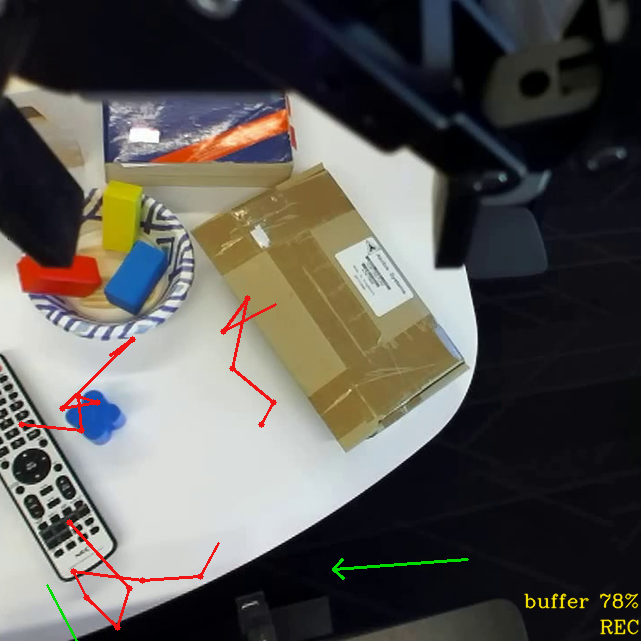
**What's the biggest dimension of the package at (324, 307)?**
25.7 cm.

